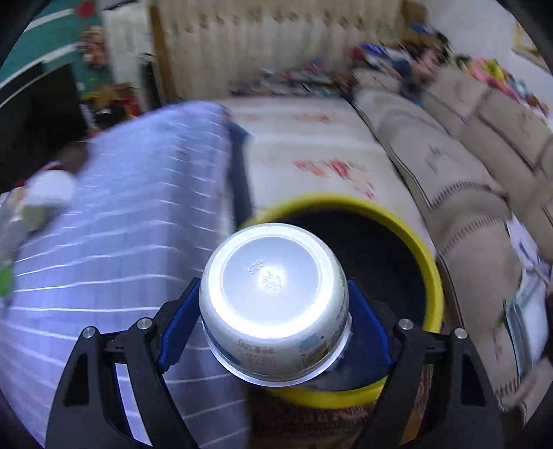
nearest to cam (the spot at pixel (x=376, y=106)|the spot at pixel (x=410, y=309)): spot at pixel (x=410, y=309)
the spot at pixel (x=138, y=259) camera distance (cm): 15.1
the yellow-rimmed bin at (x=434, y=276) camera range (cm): 17.8
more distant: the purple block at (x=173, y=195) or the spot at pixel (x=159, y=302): Not found
